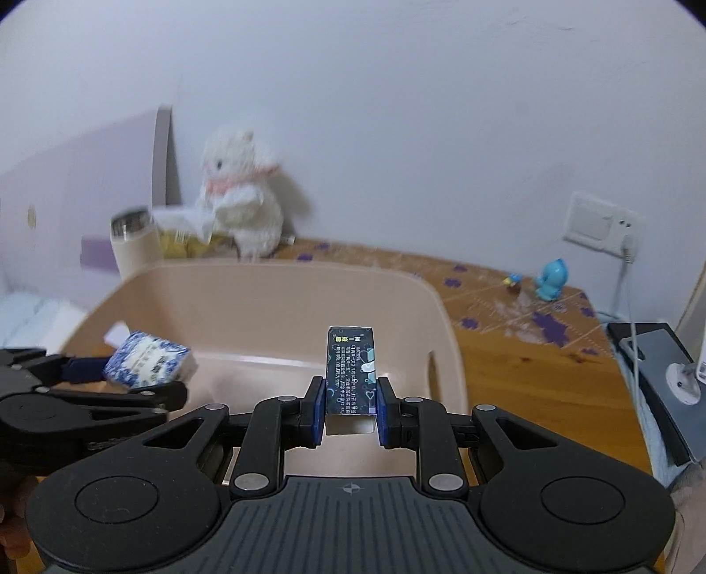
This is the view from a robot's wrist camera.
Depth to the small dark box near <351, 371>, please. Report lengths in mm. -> 129 mm.
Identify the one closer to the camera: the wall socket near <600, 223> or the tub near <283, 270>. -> The tub.
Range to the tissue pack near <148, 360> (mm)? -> 195 mm.
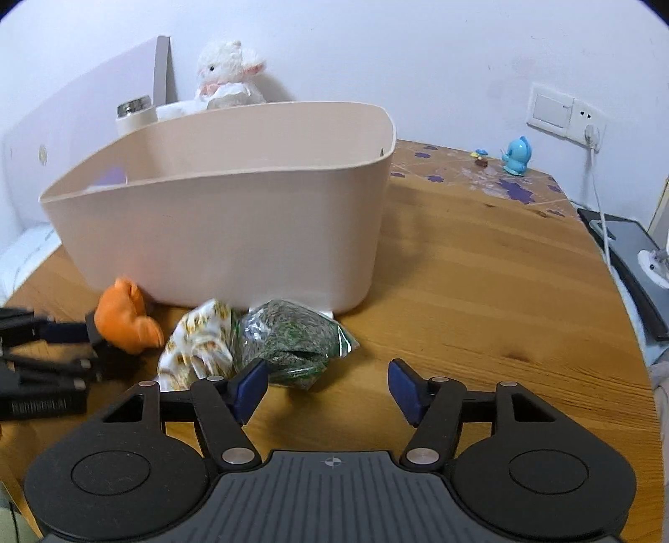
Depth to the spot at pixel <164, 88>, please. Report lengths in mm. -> 554 mm.
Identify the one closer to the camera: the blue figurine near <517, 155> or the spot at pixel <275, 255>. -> The spot at pixel <275, 255>.
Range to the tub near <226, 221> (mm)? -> 162 mm.
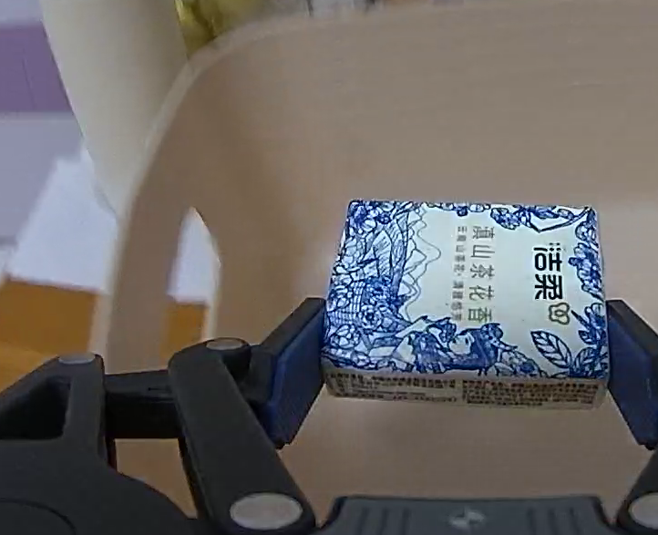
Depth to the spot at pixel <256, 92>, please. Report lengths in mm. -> 245 mm.
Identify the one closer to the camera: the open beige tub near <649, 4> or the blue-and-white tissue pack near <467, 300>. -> The blue-and-white tissue pack.
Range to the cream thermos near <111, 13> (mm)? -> 272 mm.
